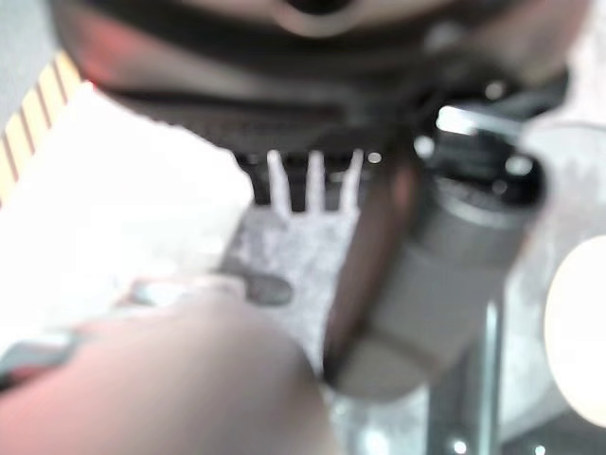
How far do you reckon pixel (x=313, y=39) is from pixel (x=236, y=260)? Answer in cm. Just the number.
60.1
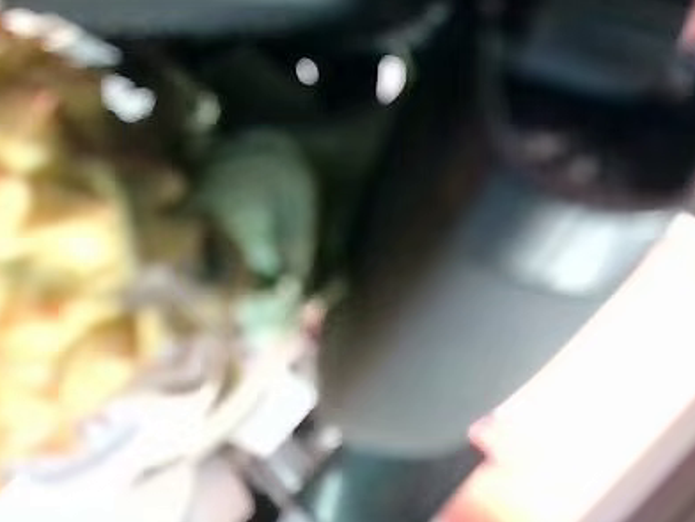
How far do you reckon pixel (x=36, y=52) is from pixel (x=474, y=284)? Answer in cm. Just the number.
8.5
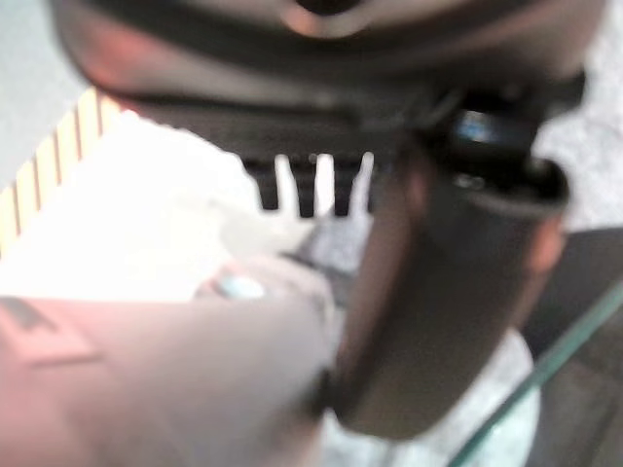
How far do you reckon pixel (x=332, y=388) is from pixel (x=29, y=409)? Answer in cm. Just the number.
9.1
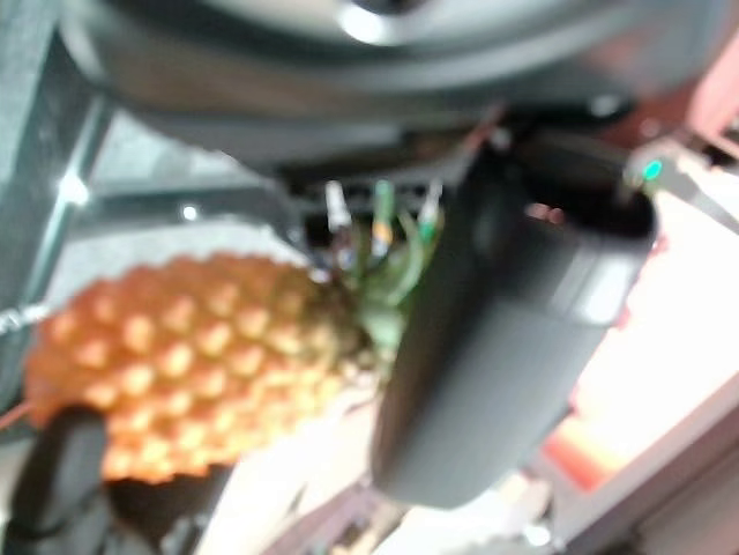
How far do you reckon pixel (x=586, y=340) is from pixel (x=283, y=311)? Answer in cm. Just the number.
13.5
